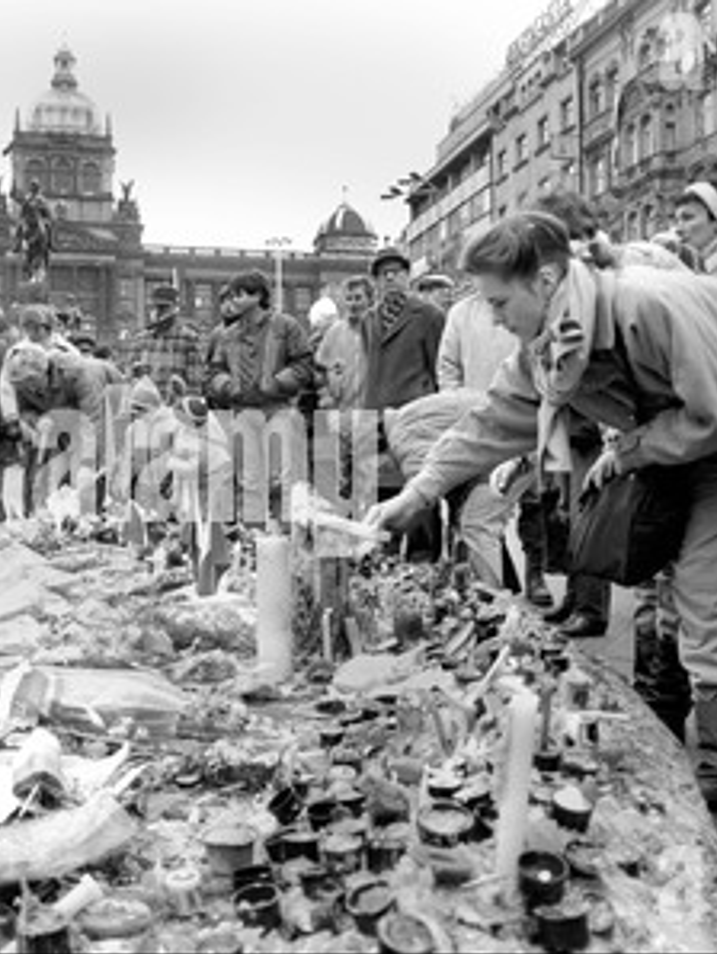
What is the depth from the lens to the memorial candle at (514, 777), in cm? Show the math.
Edge pixels: (525, 685), (506, 896)
Real size parallel to the image plane ≈ 36.0 cm
Size in pixels = √((525 - 506)² + (896 - 685)²) = 212 px
Focal length ≈ 1250 px
Depth = focal length × real size / size in pixels = 1250 × 36.0 / 212 = 212.3 cm
